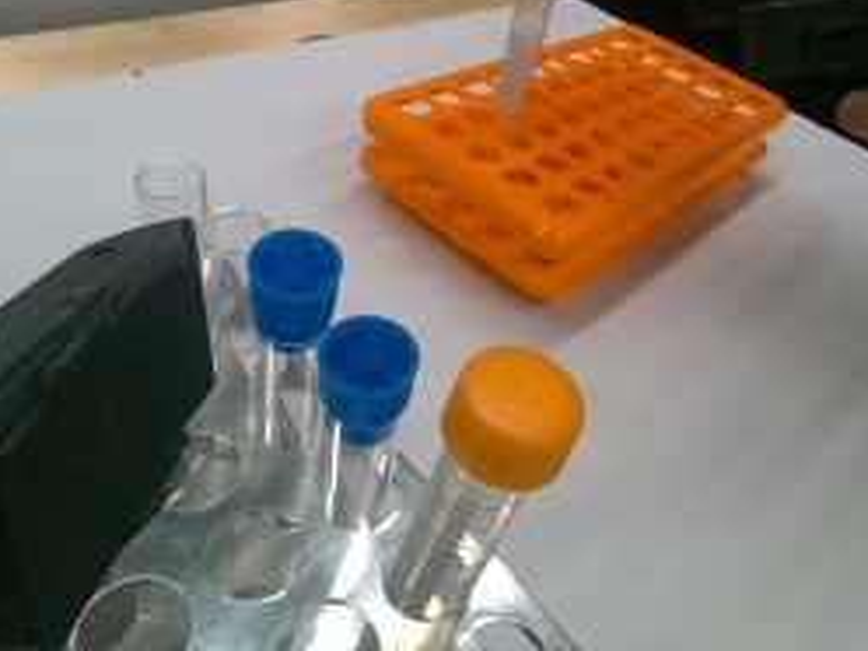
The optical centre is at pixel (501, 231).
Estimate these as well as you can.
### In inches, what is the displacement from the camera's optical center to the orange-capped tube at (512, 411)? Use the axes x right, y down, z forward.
(0.1, 1.1, 4.5)

